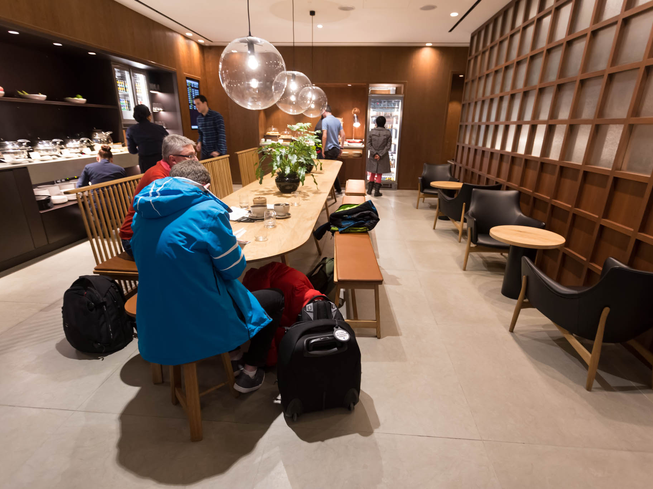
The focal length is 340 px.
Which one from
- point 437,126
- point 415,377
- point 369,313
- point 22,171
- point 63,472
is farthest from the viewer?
point 437,126

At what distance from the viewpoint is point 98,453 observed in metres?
1.55

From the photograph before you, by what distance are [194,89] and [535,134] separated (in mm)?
6262

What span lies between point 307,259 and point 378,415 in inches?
84.9

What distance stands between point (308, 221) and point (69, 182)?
3668 millimetres

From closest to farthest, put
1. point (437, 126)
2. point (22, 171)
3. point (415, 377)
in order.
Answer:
point (415, 377), point (22, 171), point (437, 126)

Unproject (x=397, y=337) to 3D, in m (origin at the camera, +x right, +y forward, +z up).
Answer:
(0.51, 2.40, -0.67)

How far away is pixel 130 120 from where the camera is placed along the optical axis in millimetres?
5109

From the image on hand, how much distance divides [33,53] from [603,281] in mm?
6010

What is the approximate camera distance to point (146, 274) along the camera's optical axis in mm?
1330

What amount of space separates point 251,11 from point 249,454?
5.62 meters

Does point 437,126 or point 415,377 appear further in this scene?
point 437,126

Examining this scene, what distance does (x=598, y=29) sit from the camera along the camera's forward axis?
259 centimetres

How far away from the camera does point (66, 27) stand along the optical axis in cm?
378

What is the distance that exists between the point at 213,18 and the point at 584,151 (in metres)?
5.47

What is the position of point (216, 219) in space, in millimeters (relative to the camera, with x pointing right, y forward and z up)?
(-431, 1325, 99)

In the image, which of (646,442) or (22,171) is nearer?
(646,442)

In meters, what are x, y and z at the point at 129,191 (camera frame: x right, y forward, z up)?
(-1.48, 2.56, 0.40)

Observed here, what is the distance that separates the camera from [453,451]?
5.12 ft

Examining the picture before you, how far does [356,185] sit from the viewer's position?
4902 mm

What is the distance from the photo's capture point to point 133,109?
5.16m

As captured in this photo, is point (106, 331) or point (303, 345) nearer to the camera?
point (303, 345)

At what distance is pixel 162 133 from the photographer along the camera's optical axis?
14.0 feet
